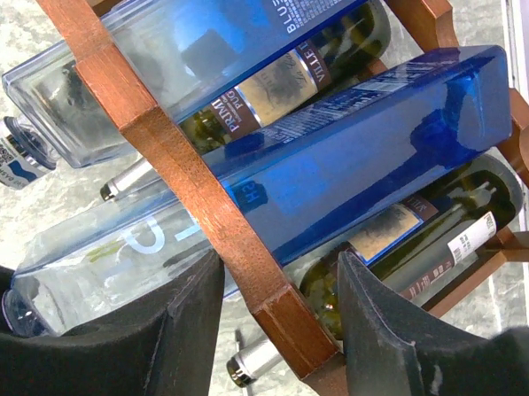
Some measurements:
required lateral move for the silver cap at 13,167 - Left.
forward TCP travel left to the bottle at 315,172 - 2.0 in.
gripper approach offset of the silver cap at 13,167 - 2.3 in.
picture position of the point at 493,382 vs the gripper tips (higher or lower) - Lower.
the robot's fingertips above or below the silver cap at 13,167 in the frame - Below.
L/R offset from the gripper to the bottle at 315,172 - Right 0.6 in.
